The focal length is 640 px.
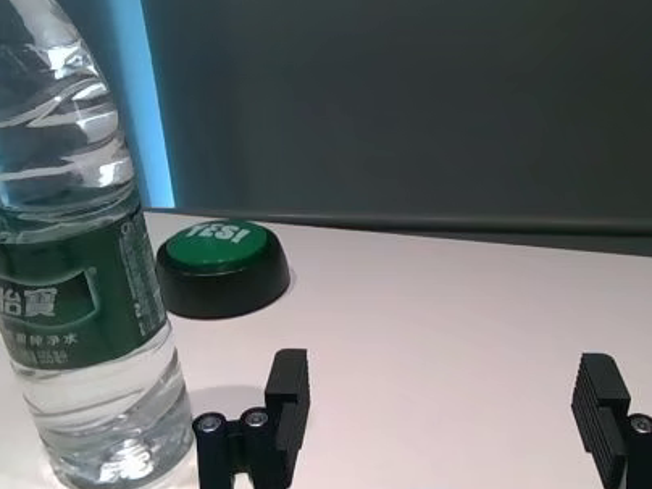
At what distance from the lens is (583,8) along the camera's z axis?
2.201 ft

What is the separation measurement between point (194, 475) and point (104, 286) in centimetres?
9.8

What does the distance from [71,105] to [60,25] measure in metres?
0.025

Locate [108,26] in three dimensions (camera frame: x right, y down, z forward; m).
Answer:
(-0.258, -0.261, 0.818)

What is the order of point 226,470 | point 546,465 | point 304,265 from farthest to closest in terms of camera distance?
1. point 304,265
2. point 546,465
3. point 226,470

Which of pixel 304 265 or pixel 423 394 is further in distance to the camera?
pixel 304 265

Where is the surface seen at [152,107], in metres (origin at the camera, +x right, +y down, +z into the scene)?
(-0.223, -0.177, 0.874)

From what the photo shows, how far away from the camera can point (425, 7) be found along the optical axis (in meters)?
0.714

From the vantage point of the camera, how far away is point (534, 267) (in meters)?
0.420

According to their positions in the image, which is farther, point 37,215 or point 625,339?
point 625,339

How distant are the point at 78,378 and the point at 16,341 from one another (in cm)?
2.4

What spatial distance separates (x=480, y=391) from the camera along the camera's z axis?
12.26 inches

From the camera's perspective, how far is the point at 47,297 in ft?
0.741

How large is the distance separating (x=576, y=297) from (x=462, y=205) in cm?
44.5

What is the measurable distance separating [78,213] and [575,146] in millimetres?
657

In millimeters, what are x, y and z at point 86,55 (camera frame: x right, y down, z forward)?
(-76, -60, 218)

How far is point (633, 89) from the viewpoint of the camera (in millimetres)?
696

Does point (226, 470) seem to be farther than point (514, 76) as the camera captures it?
No

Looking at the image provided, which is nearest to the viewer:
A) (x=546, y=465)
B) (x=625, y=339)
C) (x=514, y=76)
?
(x=546, y=465)

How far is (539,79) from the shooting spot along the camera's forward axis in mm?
719

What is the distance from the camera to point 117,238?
0.229 metres

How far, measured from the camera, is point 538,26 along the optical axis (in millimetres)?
692

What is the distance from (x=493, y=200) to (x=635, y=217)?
18.0 cm
